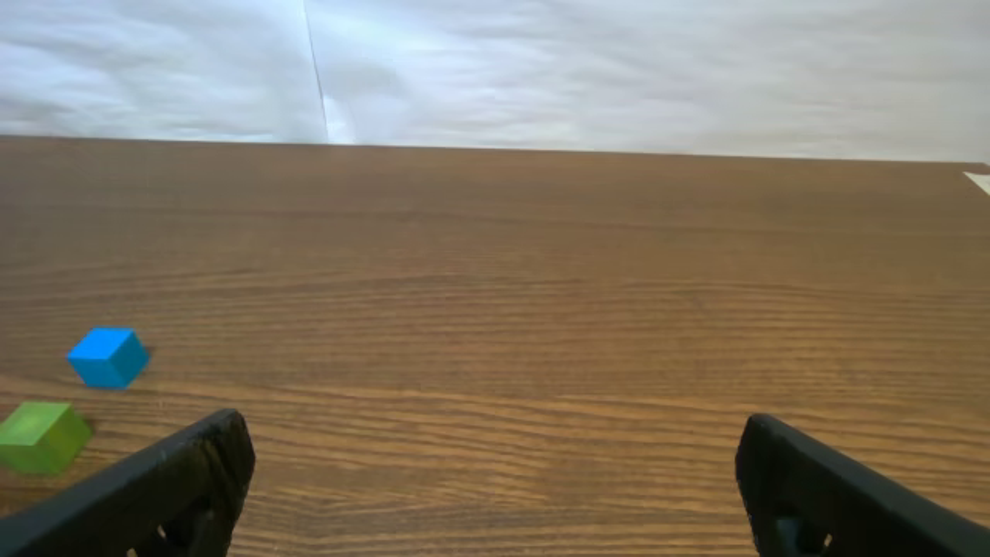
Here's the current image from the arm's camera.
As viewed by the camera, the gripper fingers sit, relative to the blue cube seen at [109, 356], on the right.
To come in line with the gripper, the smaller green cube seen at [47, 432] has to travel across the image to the right.
